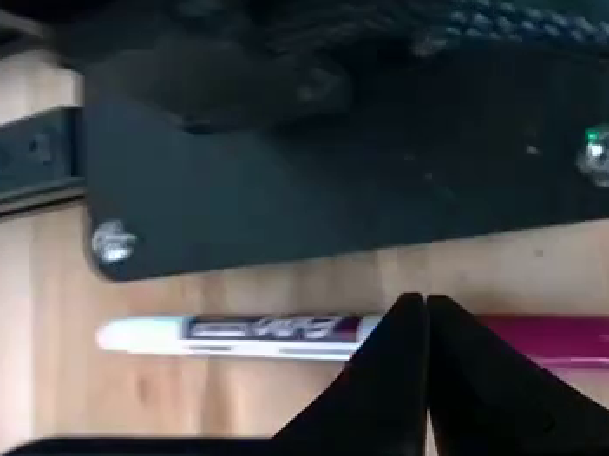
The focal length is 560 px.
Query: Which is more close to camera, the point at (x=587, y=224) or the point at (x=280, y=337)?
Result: The point at (x=587, y=224)
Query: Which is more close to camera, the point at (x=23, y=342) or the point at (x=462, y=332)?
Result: The point at (x=462, y=332)
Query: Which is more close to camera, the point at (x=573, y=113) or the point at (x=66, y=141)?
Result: The point at (x=573, y=113)
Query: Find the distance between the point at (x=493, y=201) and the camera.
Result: 3.7 inches
